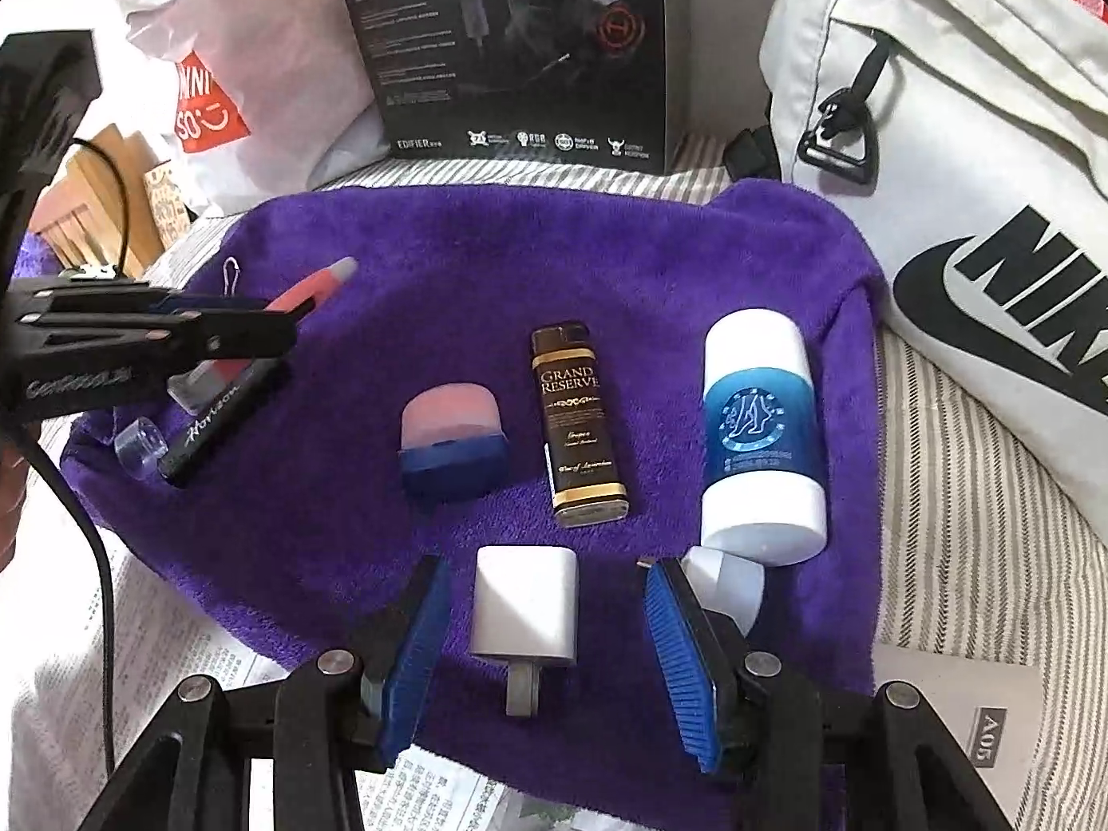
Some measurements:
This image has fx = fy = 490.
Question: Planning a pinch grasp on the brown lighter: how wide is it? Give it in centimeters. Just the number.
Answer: 2.2

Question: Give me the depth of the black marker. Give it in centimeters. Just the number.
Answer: 18.4

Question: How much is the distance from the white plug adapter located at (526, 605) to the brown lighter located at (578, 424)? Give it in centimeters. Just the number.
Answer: 6.6

